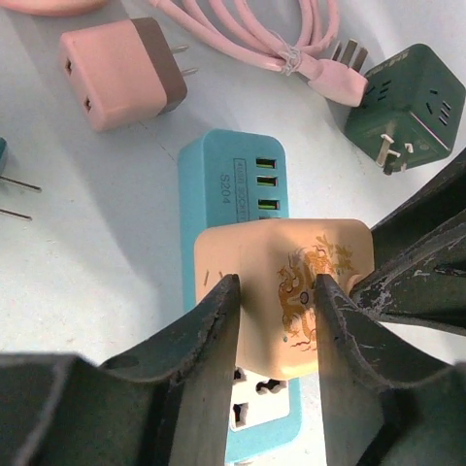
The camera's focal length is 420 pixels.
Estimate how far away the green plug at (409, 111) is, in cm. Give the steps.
Physical span ≈ 7.4 cm
Endpoints: (366, 152), (451, 73)
Span in pixels = sqrt((451 - 366)^2 + (152 - 73)^2) = 116 px
Depth = focal length * physical span / span in pixels = 420 * 7.4 / 116 = 26.8 cm
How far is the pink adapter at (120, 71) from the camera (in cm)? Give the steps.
Physical span ≈ 4.7 cm
Endpoints: (72, 85), (172, 58)
Span in pixels = sqrt((172 - 72)^2 + (85 - 58)^2) = 104 px
Depth = focal length * physical span / span in pixels = 420 * 4.7 / 104 = 19.0 cm
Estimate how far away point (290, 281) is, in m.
0.145
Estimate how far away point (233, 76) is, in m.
0.248
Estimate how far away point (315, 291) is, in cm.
13.7
